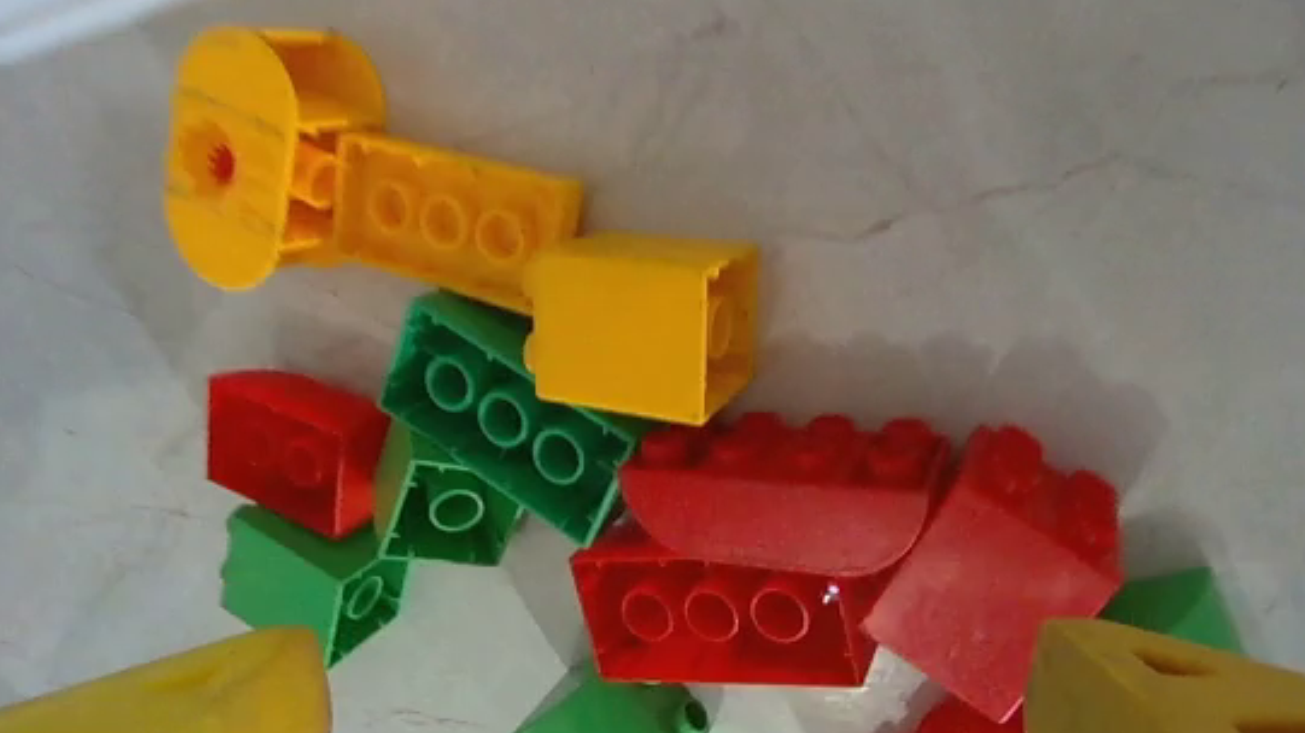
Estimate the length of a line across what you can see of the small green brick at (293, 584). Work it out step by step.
Real size ≈ 4.9 cm
Endpoints: (222, 570), (399, 607)
Size in the image = √((399 - 222)² + (607 - 570)²) = 181 px
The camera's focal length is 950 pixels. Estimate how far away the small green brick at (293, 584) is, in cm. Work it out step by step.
Distance = focal length × real size / size in the image = 950 × 4.9 / 181 = 25.7 cm
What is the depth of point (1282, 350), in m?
0.17
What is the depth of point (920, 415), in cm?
20.1
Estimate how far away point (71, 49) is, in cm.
28.2
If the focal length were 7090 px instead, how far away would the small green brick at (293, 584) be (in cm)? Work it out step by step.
Distance = focal length × real size / size in the image = 7090 × 4.9 / 181 = 191.9 cm
